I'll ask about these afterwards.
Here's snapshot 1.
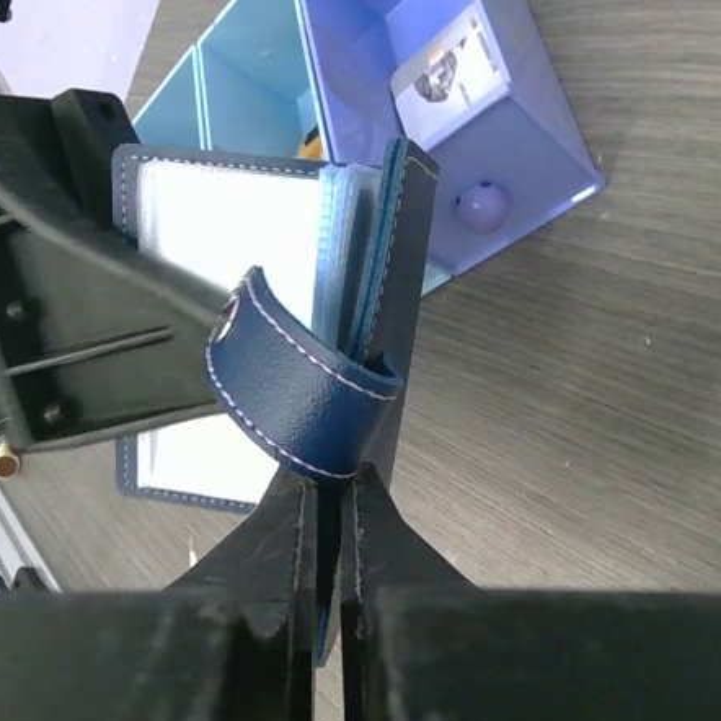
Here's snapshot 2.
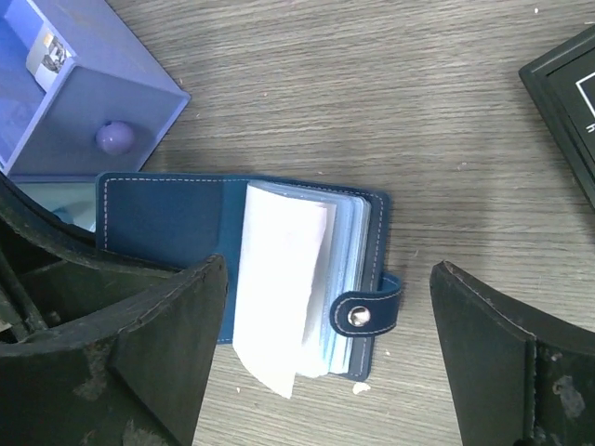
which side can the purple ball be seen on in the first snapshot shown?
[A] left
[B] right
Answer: [B] right
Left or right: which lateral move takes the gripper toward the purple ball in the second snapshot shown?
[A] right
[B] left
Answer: [B] left
